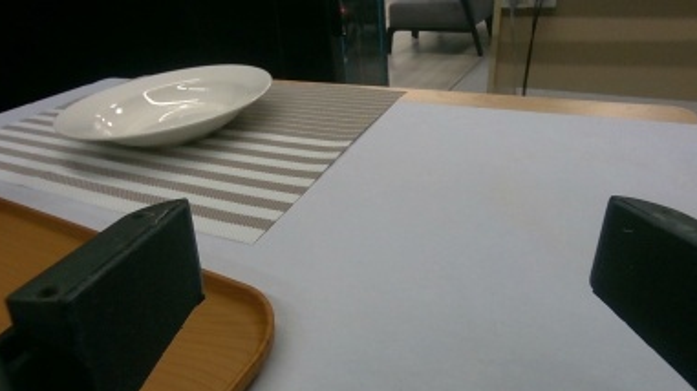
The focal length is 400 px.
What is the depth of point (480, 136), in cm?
35.3
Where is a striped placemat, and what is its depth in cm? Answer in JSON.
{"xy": [246, 170], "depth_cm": 33.6}
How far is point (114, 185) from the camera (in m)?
0.335
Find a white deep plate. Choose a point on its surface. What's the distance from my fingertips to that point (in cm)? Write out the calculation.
Where the fingertips would meet: pixel (398, 242), depth ≈ 11.2 cm
White deep plate: pixel (161, 110), depth ≈ 45.8 cm
Ahead = object depth - fingertip depth = 45.8 - 11.2 = 34.6 cm
Right of the fingertips ≈ -24.6 cm
Down from the fingertips ≈ -13.2 cm
Total distance = sqrt(ahead^2 + right^2 + down^2) = sqrt(34.6^2 + (-24.6)^2 + (-13.2)^2) = 44.5 cm
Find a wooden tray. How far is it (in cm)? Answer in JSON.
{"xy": [209, 364], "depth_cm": 17.5}
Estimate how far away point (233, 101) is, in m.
0.442
